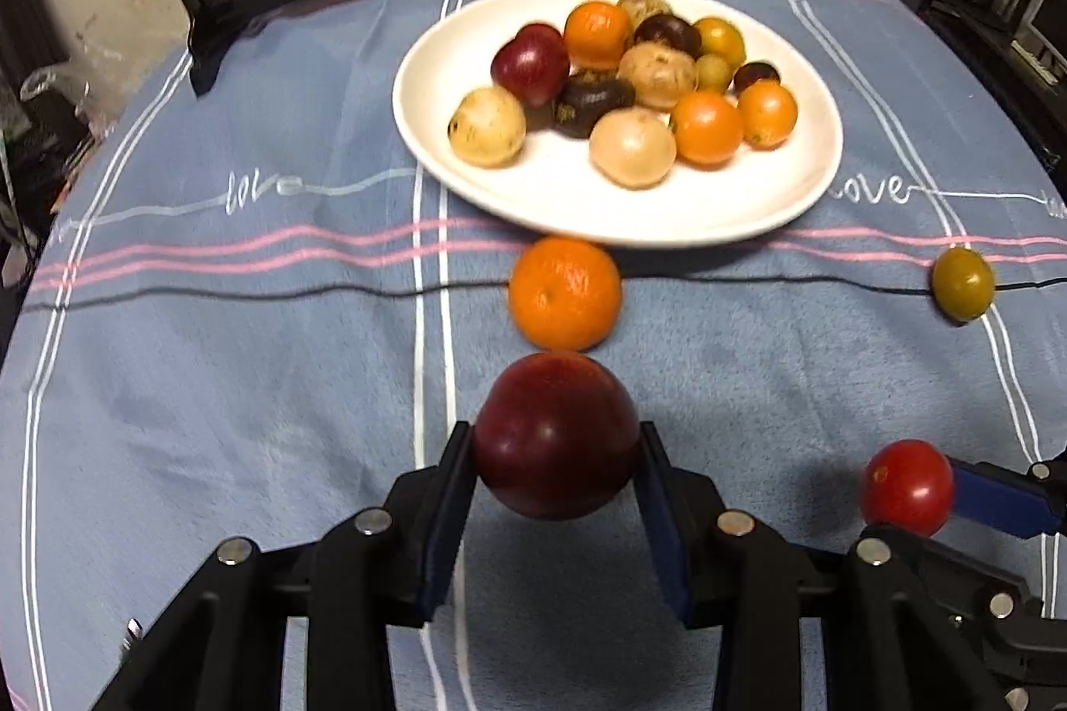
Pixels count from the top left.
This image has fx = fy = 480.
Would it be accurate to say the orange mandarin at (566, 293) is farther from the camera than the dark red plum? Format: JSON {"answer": "yes"}
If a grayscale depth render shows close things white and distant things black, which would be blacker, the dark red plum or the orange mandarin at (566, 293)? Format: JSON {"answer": "the orange mandarin"}
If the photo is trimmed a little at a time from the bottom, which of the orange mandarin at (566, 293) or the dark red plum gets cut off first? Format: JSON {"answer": "the dark red plum"}
